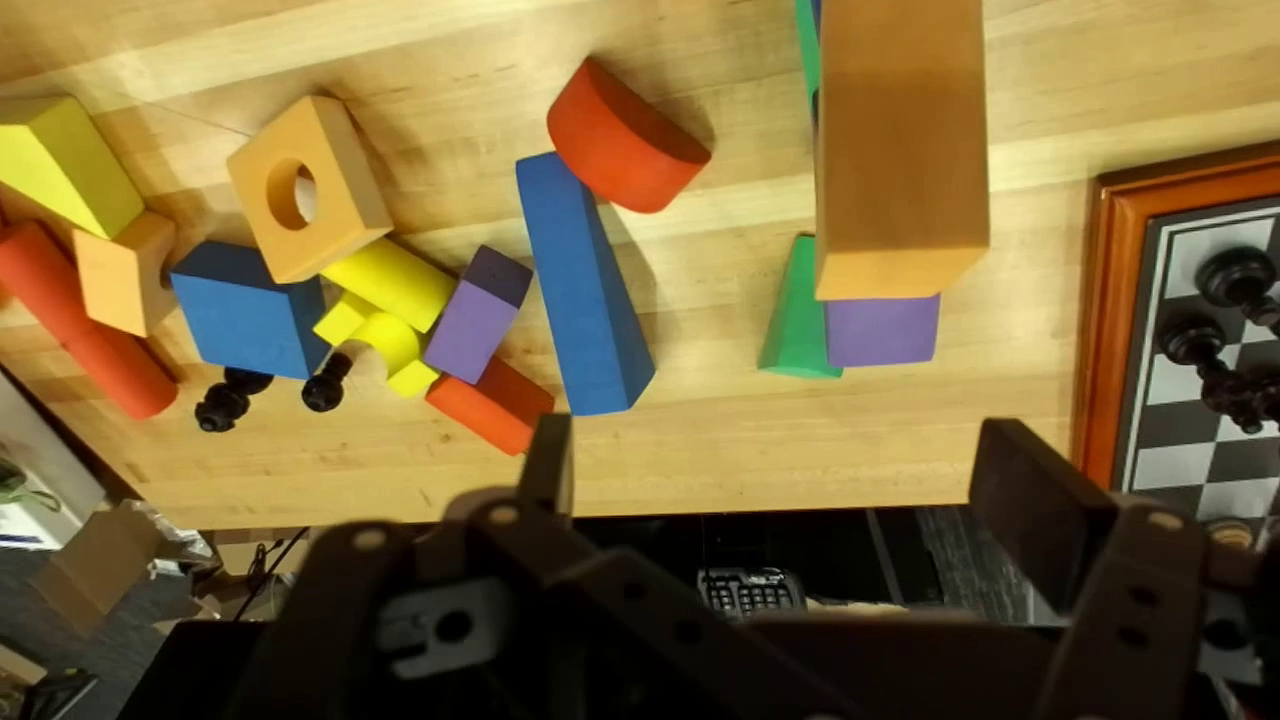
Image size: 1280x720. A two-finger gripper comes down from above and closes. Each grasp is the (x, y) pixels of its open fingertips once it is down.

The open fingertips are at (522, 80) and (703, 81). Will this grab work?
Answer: No

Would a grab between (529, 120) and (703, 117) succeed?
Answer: Yes

